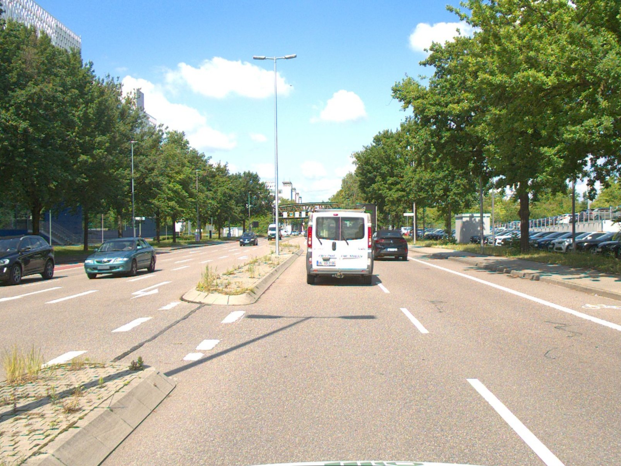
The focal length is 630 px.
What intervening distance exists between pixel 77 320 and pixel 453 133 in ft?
73.9

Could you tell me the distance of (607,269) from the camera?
2029 centimetres

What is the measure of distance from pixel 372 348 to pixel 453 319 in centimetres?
319

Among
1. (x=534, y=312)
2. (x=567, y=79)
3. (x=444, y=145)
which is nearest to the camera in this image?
(x=534, y=312)

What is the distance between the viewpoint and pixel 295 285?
17033 mm

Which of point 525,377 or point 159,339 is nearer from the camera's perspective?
point 525,377

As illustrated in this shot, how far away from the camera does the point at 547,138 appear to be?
24.0 m

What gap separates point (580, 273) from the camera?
19.6m

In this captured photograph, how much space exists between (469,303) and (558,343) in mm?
4673

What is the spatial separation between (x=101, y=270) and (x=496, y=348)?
18418 millimetres

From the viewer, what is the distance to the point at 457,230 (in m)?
59.8

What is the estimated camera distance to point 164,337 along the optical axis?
890cm

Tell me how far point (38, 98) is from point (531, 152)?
28536 millimetres

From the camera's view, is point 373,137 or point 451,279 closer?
point 451,279

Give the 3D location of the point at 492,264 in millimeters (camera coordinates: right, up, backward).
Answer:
(7692, -1263, -26137)

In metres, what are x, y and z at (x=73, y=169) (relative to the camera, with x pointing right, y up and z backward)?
(-17.17, 4.36, -46.39)

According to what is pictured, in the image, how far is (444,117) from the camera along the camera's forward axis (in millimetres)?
30818

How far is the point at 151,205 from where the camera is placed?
72967 millimetres

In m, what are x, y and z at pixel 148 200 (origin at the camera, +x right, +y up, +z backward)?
(-18.61, 3.51, -72.96)

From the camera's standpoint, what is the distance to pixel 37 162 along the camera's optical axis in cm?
3942

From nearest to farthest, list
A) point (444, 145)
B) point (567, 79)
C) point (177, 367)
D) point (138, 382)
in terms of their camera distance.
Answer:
point (138, 382) < point (177, 367) < point (567, 79) < point (444, 145)

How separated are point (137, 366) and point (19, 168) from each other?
3714 cm

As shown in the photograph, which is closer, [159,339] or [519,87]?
[159,339]
